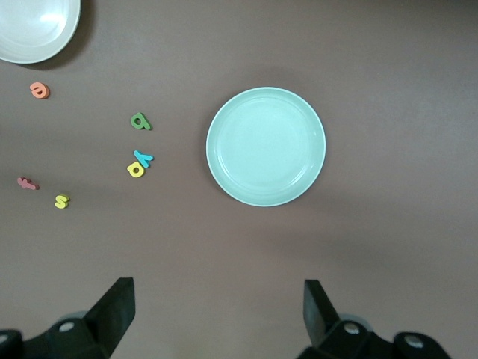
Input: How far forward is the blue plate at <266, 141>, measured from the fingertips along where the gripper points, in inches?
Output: 13.6 in
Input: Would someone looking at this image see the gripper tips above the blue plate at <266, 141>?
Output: No
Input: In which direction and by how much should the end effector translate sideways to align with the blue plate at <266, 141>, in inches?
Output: Right: 2.3 in
